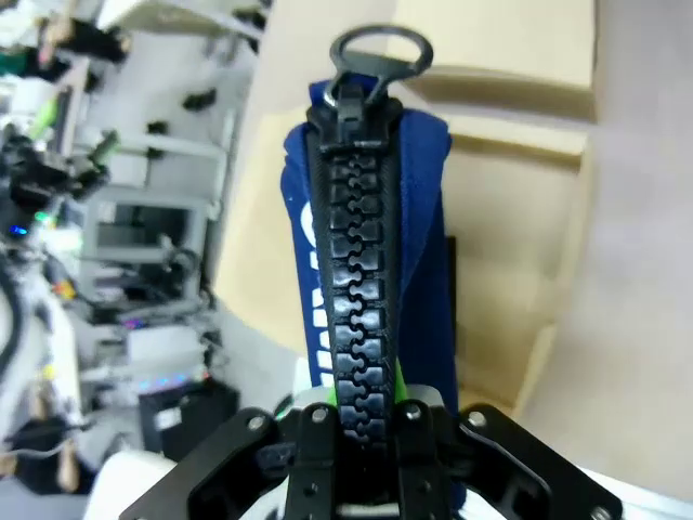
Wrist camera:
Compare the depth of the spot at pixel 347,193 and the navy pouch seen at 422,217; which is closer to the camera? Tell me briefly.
The spot at pixel 347,193, it seems.
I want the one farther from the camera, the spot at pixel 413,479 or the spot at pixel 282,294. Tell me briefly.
That's the spot at pixel 282,294.
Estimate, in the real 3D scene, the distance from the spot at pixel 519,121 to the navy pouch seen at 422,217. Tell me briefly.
Straight line: 10.4 inches.
